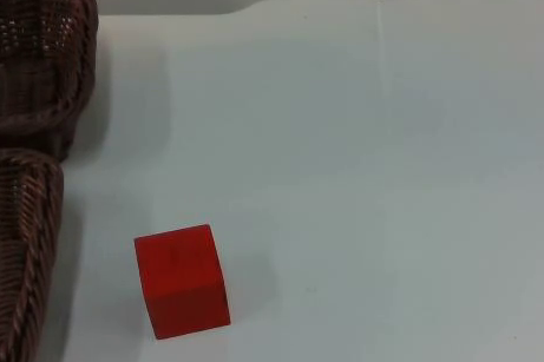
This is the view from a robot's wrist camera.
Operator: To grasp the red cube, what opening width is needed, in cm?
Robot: 4.8cm
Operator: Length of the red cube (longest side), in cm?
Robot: 6.7cm
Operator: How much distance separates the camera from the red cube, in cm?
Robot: 43.2cm
